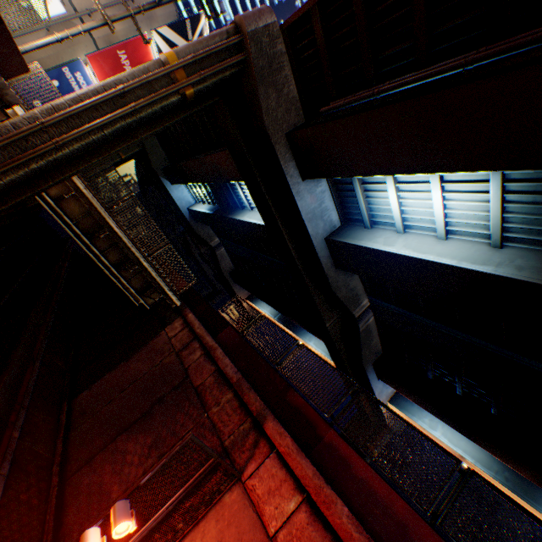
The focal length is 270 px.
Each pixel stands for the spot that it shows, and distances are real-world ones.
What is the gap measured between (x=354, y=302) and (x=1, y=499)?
1623 cm

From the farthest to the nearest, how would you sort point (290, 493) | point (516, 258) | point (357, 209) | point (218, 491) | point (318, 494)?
point (357, 209)
point (516, 258)
point (218, 491)
point (290, 493)
point (318, 494)

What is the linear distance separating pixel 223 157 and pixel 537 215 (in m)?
15.9

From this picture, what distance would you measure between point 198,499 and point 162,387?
4.36 m

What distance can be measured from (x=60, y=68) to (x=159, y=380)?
19.5m

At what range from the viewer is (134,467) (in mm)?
7770

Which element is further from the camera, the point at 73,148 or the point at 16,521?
the point at 73,148

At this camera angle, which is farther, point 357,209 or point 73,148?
point 357,209

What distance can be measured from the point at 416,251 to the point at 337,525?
9.04m

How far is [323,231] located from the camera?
46.6 ft

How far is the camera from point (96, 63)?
17.4 m

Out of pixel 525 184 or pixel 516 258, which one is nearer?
pixel 525 184

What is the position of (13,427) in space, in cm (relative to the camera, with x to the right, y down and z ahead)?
(-808, 490, 849)

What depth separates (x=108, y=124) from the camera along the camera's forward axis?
889 cm

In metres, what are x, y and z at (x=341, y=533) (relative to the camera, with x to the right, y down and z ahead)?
(1.23, 4.58, 4.72)

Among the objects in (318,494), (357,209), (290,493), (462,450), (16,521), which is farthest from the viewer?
(462,450)

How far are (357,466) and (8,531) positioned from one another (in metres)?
8.35

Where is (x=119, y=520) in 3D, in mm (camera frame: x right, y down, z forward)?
(-2517, 4152, 4512)

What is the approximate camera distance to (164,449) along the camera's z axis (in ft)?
25.6

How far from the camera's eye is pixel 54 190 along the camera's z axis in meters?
11.8

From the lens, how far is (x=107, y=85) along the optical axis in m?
8.62

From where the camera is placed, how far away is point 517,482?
16.1m

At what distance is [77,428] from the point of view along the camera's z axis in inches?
398
